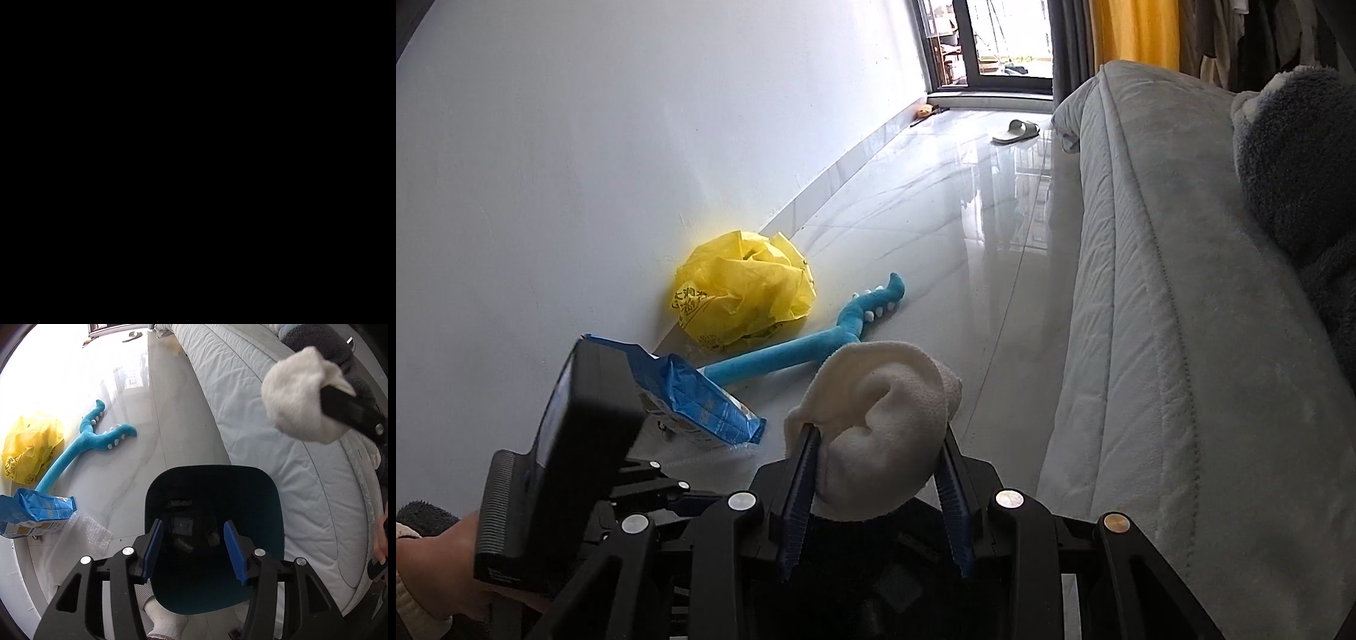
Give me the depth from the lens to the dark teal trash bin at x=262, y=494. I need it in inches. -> 10.1 in
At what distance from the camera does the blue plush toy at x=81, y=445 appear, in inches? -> 16.3 in
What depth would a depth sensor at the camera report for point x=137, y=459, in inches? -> 19.2 in
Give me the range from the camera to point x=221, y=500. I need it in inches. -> 15.7 in
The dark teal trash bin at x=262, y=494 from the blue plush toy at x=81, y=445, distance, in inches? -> 22.6 in
